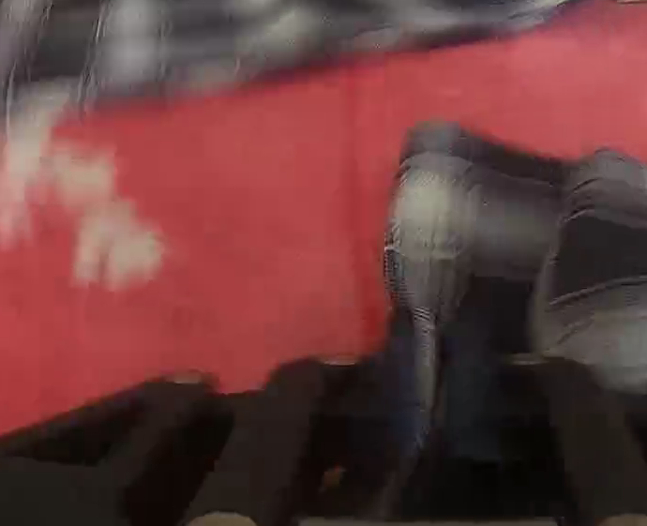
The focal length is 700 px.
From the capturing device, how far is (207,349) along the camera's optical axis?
0.171 meters

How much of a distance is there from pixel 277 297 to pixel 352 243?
0.087ft

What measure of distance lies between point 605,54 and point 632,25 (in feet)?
0.099

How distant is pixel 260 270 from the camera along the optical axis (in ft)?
0.618

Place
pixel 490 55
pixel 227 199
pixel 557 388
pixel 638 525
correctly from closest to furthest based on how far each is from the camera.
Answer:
pixel 638 525 → pixel 557 388 → pixel 227 199 → pixel 490 55

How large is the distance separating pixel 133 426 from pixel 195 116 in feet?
0.579

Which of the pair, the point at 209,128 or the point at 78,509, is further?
the point at 209,128

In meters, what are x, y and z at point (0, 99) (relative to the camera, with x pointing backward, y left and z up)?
(-0.257, 0.133, 0.061)

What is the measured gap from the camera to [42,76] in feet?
0.881

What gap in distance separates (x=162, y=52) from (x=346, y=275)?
0.142 metres

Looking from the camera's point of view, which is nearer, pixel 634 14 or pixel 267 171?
pixel 267 171

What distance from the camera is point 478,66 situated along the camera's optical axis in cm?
24.9

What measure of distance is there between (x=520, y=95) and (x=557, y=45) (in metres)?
0.042

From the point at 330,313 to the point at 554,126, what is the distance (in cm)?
10.4

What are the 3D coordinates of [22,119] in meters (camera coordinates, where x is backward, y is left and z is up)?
(-0.246, 0.116, 0.051)

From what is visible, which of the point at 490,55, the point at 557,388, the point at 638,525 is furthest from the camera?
the point at 490,55

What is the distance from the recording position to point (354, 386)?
0.320ft

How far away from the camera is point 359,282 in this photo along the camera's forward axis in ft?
0.595

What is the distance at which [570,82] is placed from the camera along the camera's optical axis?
0.778 ft

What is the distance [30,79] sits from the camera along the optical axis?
10.53 inches

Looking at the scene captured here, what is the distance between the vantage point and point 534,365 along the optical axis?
0.095m

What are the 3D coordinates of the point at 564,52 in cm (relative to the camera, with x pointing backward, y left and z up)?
(-25.1, -9.3, 8.1)

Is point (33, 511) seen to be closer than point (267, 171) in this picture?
Yes
